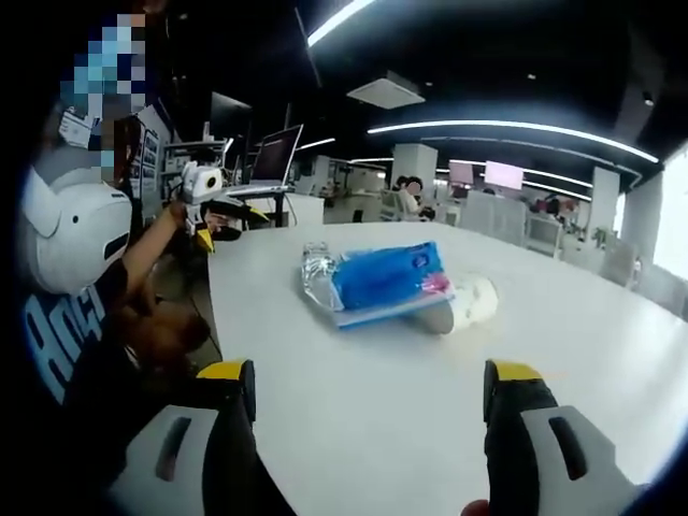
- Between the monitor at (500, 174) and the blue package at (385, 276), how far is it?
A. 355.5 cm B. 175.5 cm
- A. 355.5 cm
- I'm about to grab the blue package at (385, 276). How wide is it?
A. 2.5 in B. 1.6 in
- A. 2.5 in
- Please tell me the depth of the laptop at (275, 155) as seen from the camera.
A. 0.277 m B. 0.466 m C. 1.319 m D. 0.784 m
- D. 0.784 m
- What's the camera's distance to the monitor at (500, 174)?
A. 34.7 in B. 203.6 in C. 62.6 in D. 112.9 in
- D. 112.9 in
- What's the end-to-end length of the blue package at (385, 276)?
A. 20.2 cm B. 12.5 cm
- B. 12.5 cm
